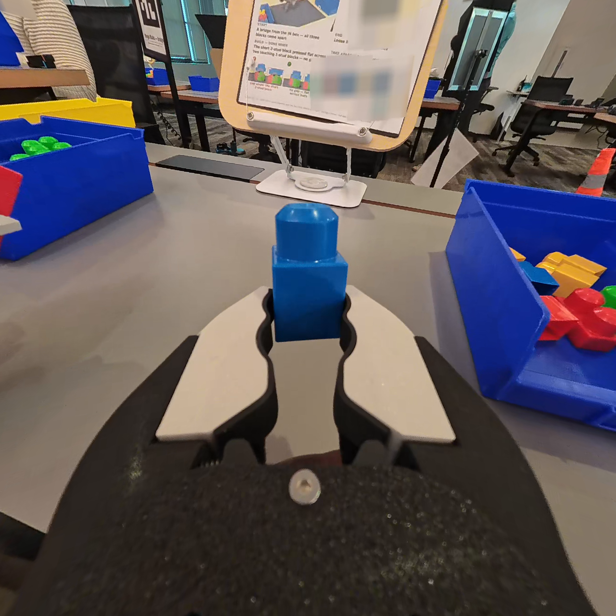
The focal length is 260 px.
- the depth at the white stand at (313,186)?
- Seen from the camera, the white stand at (313,186) lies at a depth of 0.562 m.
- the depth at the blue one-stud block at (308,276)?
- Seen from the camera, the blue one-stud block at (308,276) lies at a depth of 0.108 m.
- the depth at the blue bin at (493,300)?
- Seen from the camera, the blue bin at (493,300) lies at a depth of 0.227 m.
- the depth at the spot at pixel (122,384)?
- Seen from the camera, the spot at pixel (122,384) lies at a depth of 0.214 m.
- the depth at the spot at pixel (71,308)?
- Seen from the camera, the spot at pixel (71,308) lies at a depth of 0.272 m.
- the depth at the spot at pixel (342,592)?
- Seen from the camera, the spot at pixel (342,592) lies at a depth of 0.038 m.
